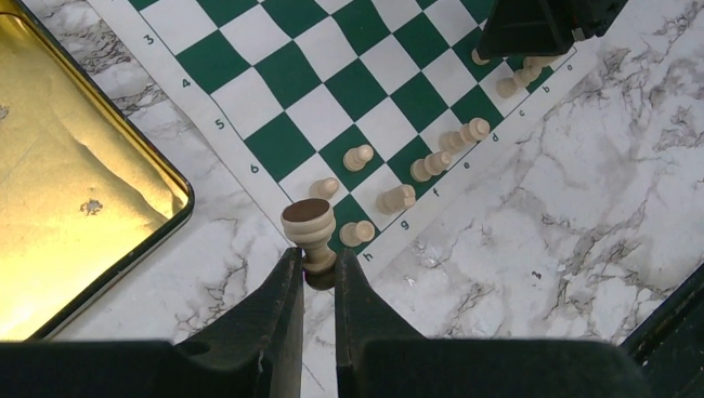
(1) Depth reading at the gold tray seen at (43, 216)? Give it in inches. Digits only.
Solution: 10.7
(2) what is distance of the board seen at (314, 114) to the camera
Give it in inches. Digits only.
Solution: 13.2
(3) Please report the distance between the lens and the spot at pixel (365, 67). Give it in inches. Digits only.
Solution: 14.0
